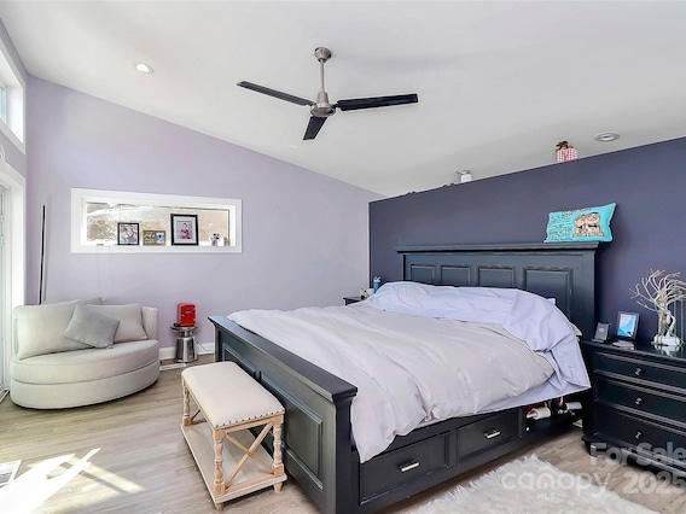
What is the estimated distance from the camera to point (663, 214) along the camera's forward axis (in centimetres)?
275

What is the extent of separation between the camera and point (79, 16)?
301cm

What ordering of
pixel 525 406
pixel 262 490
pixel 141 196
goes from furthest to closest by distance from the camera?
pixel 141 196 → pixel 525 406 → pixel 262 490

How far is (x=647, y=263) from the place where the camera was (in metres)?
2.83

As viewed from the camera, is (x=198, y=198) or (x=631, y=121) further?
(x=198, y=198)

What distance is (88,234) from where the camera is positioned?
14.9 feet

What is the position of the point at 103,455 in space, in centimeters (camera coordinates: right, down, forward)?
(-162, 134, 249)

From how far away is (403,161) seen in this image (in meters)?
4.77

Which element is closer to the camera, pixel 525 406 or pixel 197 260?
pixel 525 406

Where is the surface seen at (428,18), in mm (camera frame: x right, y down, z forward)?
(532, -1503, 2408)

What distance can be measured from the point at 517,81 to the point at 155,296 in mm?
4554

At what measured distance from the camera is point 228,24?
276 cm

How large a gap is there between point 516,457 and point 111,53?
474 cm

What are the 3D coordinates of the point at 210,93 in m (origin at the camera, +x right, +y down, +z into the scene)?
(-1.39, -1.71, 3.90)

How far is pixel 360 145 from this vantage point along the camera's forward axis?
4.56 meters

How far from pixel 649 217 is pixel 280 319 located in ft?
9.33

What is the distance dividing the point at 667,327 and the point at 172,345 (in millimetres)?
4998

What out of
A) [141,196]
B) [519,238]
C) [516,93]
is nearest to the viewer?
[516,93]

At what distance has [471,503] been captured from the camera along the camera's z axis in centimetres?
205

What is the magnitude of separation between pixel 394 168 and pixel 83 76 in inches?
147

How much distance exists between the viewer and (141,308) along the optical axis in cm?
424

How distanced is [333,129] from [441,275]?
2019mm

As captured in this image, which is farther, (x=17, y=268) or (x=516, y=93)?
(x=17, y=268)
